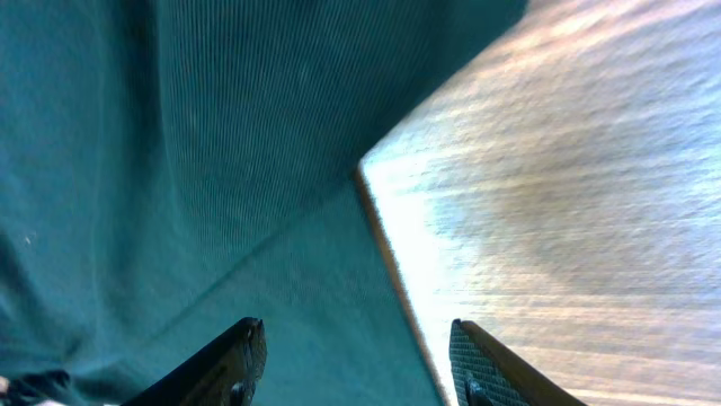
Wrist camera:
<question>How far is the dark fabric at (x=196, y=112) beyond where the jaws currently end, along the gripper axis in mm? Return JSON.</question>
<answer>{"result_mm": 40}</answer>
<question>Does the ray from the fingers go within 30 millimetres of the dark fabric at (x=196, y=112)? Return JSON.</question>
<answer>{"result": false}</answer>
